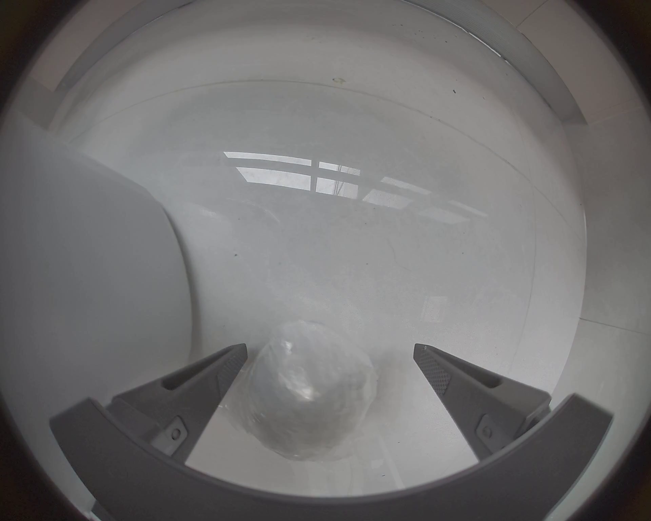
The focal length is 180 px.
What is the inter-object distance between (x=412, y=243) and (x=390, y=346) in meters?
0.078

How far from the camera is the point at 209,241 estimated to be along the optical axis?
10.8 cm

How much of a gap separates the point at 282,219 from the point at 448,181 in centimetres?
14.1

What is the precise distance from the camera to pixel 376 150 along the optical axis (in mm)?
120

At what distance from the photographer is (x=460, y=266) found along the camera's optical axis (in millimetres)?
126

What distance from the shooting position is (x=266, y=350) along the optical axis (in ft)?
0.353

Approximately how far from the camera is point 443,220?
124 mm

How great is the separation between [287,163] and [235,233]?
0.060 meters

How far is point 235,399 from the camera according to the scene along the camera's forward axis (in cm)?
10.3

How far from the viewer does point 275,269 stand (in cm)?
11.2

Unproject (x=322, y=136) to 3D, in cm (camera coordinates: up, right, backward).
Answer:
(9.4, -0.2, -11.6)

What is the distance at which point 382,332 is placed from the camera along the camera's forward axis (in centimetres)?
11.8

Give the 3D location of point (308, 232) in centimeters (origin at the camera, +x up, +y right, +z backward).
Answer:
(1.8, -1.2, -11.5)

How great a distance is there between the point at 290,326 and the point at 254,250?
0.056m

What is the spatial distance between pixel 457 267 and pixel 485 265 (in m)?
0.040

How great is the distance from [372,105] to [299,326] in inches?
7.39

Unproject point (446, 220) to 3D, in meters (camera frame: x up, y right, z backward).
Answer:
(0.032, 0.098, -0.125)

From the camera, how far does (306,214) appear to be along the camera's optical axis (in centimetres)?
11.5
